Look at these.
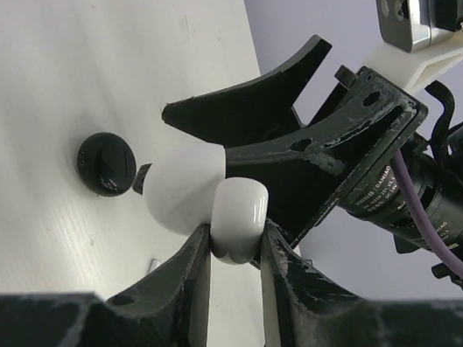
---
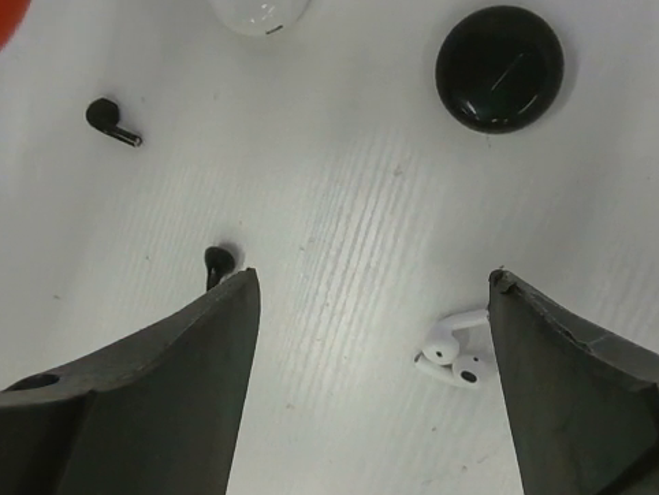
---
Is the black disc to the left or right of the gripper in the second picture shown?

Right

